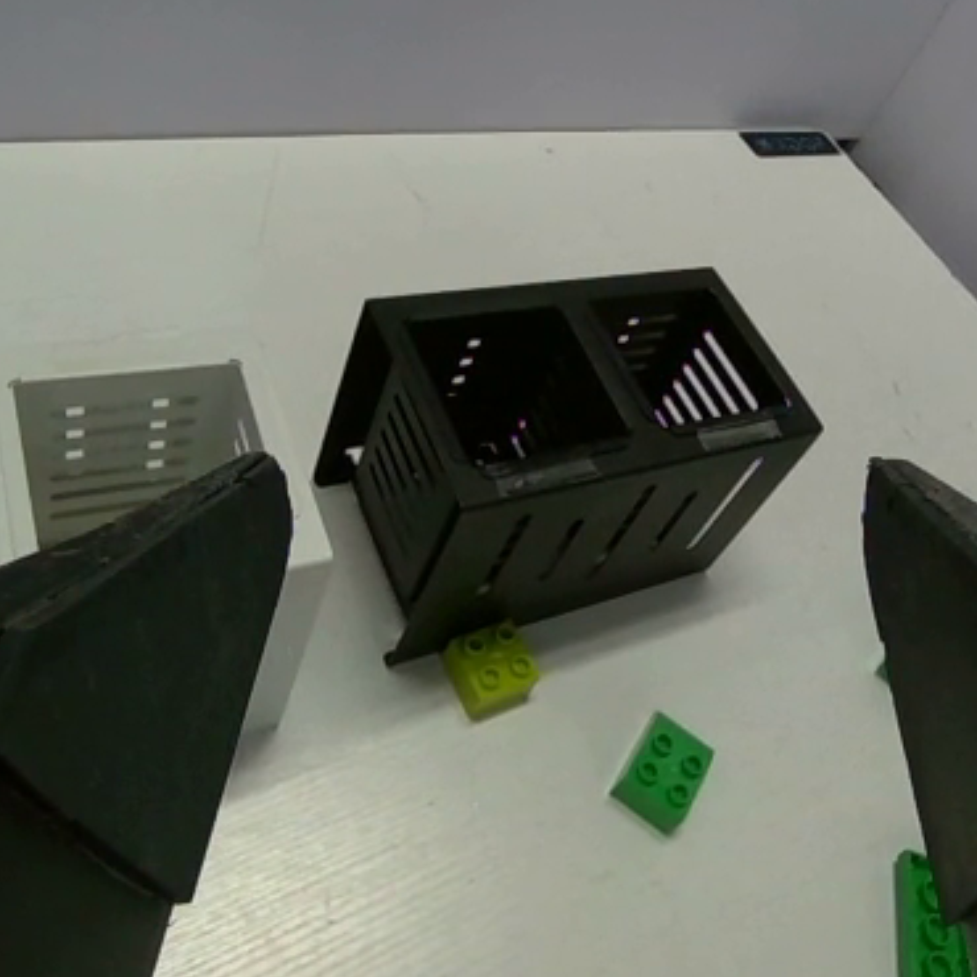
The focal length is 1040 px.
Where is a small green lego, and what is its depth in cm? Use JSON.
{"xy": [661, 782], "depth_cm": 45.7}
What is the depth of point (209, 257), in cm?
58.7
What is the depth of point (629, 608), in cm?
53.4
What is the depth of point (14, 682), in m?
0.082
